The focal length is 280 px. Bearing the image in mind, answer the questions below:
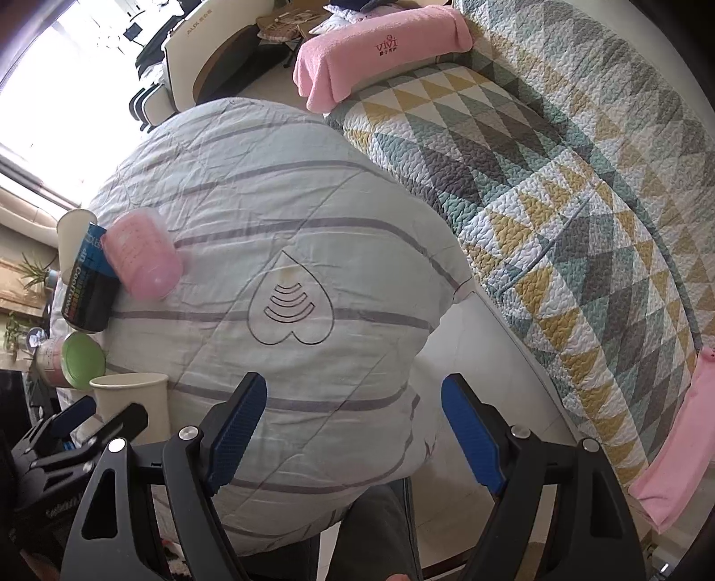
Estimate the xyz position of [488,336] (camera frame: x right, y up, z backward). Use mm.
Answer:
(459, -103, -847)

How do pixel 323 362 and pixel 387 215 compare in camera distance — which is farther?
pixel 387 215

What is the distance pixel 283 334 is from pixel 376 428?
91 millimetres

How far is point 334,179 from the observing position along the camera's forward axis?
0.203 meters

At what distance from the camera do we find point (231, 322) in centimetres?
19.2

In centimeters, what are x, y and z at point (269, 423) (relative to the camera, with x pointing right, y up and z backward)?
(-5.8, -8.2, -17.4)

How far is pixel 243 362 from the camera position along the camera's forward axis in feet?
0.605

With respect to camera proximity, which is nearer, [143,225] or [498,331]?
[143,225]

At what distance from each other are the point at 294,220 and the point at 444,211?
46.8 cm

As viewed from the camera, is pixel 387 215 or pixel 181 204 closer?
pixel 387 215

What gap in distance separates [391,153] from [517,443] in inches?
26.59

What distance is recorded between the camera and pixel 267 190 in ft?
0.689

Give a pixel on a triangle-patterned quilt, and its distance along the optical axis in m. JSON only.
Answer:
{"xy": [559, 201], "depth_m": 0.502}

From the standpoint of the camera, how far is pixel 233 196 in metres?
0.216

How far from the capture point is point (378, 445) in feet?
0.590

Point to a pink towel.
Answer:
[380, 54]

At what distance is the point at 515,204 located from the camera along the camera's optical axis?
520 mm

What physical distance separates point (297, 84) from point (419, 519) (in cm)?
153.4

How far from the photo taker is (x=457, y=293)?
0.982ft
